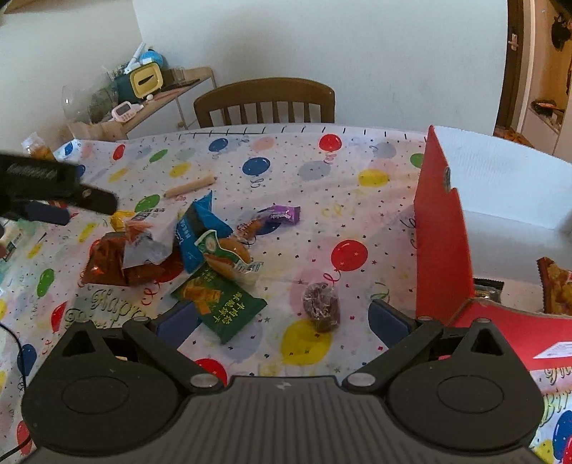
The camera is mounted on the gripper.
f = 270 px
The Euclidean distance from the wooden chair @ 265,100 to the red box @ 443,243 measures 0.734 metres.
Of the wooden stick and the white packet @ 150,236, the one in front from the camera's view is the white packet.
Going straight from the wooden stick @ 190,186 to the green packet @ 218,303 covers 0.216 metres.
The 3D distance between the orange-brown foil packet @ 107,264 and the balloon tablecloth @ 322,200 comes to 0.257 metres.
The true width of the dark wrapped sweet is 0.028 metres.
